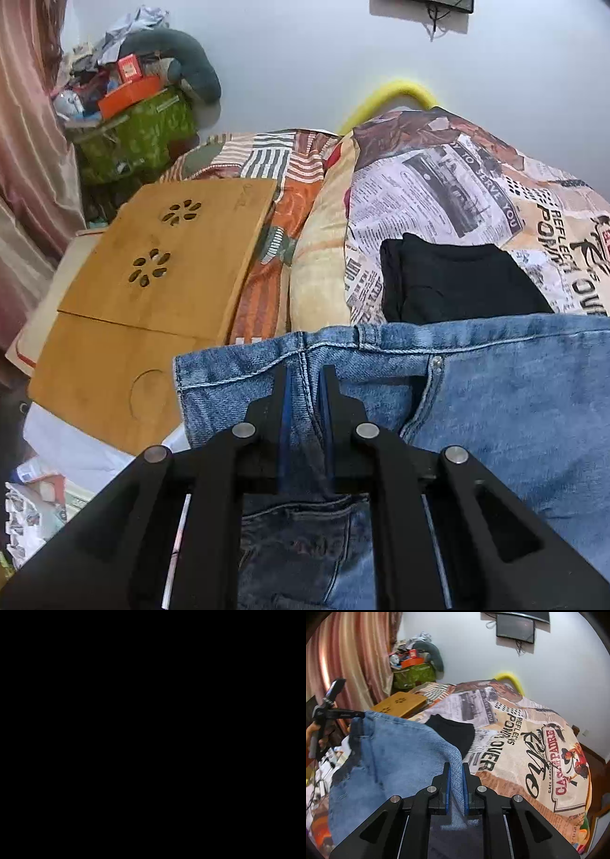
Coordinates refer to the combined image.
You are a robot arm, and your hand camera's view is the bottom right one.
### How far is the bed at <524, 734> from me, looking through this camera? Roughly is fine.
~383 mm

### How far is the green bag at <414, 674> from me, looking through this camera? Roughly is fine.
~1239 mm

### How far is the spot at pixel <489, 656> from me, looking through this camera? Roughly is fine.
~1057 mm

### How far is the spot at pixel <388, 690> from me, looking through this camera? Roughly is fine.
~1362 mm

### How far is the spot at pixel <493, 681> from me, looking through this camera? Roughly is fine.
~615 mm

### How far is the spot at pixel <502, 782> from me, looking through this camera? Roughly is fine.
~232 mm

